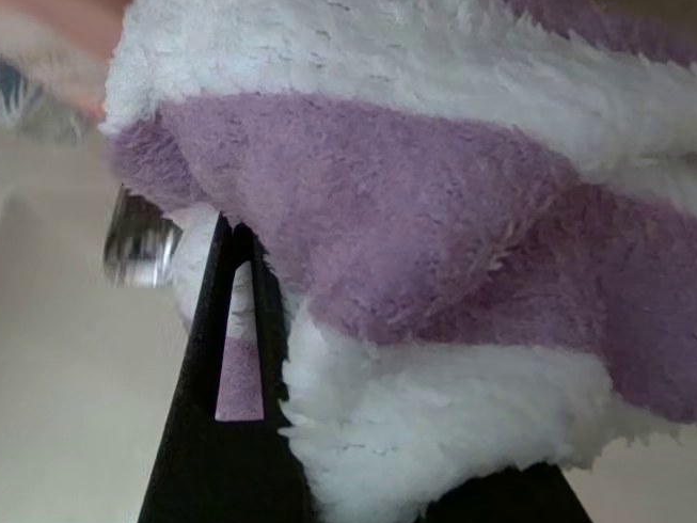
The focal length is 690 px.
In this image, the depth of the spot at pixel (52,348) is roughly 44.4cm.
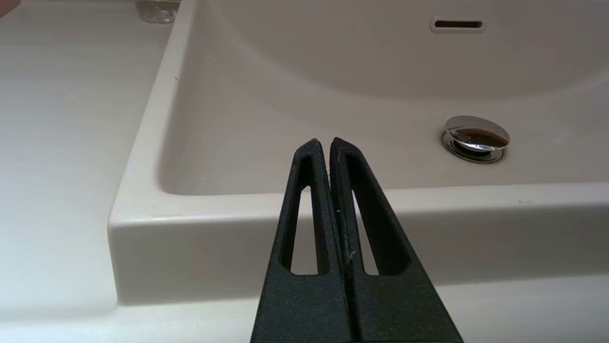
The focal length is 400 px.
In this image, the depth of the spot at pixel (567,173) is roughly 38.6cm.
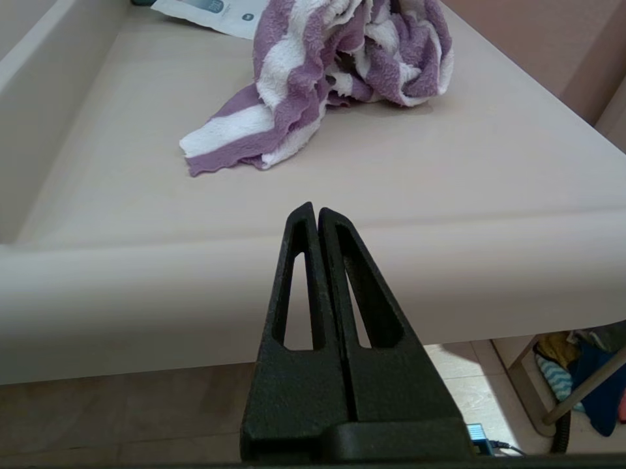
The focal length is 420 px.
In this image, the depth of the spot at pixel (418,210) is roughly 22.8cm.
